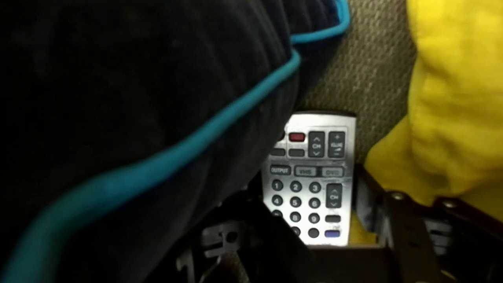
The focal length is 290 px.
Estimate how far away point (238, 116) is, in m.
0.07
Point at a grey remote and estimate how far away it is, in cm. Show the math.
Pixel: (308, 166)
Edges: (262, 176), (352, 180)
Apparent size = √((352 − 262)² + (180 − 176)²) = 90 px
True size ≈ 4.9 cm
Depth = focal length × true size ÷ apparent size = 290 × 4.9 ÷ 90 = 15.8 cm
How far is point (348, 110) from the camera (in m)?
0.15
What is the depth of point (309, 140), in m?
0.15
